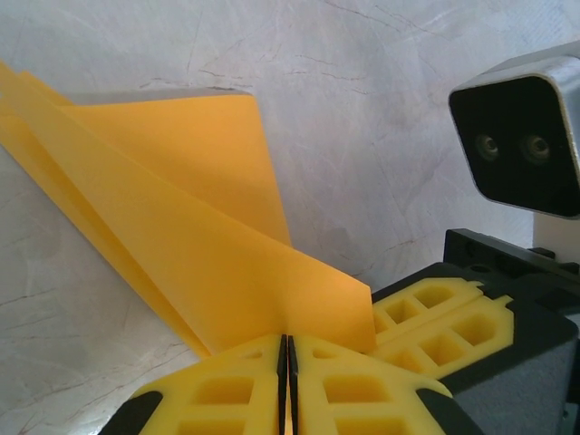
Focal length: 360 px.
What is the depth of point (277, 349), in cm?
8.0
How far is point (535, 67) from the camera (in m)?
0.089
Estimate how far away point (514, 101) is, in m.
0.096
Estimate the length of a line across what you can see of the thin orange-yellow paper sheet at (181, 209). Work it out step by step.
Real size: about 6.6 cm
Edge pixels: (117, 269), (263, 136)
Apparent size = sqrt((263 - 117)^2 + (269 - 136)^2) = 197 px
